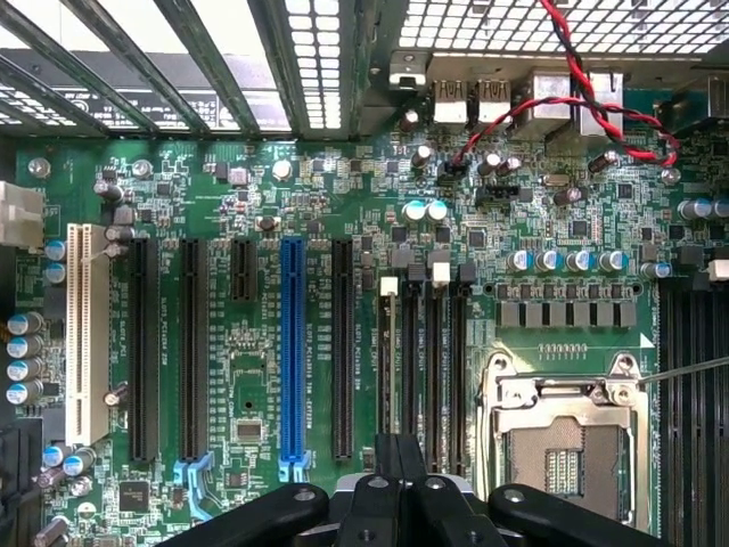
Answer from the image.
[request] Where along the depth axis is the processor socket @ (564, 446), counting from the camera?
[A] 0.392 meters [B] 0.095 meters [C] 0.795 meters [D] 0.193 meters
[reply] D
[request] Need depth of the surface at (703, 153) from the camera.
[A] 0.376 meters [B] 0.200 meters
[reply] B
[request] How far is the surface at (381, 399) from the processor socket @ (564, 446)?
[A] 0.012 meters [B] 0.022 meters [C] 0.043 meters [D] 0.082 meters
[reply] D
[request] distance camera the surface at (599, 202)
[A] 0.198 meters [B] 0.115 meters [C] 0.341 meters
[reply] A
[request] What's the depth of the surface at (605, 425) in this frame?
[A] 0.566 meters [B] 0.277 meters [C] 0.396 meters [D] 0.193 meters
[reply] D
[request] Is the surface at (381, 399) at less than 0.093 meters from the camera?
[A] No [B] Yes
[reply] A
